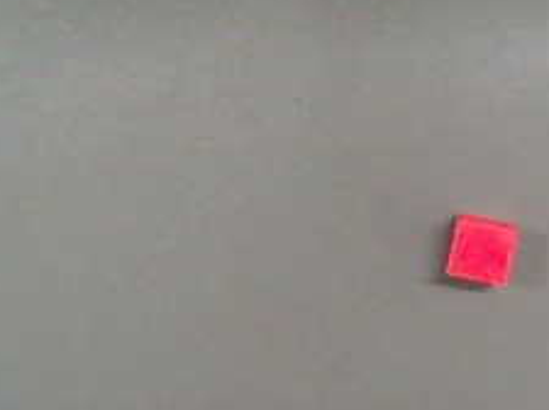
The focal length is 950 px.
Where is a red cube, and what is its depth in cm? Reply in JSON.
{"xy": [484, 247], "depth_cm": 58.1}
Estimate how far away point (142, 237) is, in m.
0.597
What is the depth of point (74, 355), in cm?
61.0
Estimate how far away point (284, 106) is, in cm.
58.3
